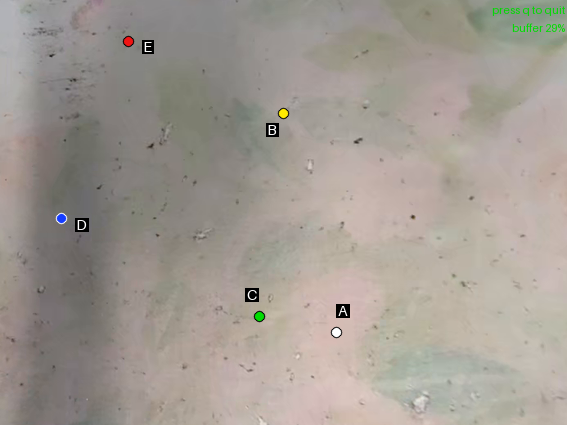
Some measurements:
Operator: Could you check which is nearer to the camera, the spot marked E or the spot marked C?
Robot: the spot marked C
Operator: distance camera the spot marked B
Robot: 28.3 cm
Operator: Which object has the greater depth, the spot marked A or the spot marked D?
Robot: the spot marked D
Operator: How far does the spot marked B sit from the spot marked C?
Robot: 9.6 cm
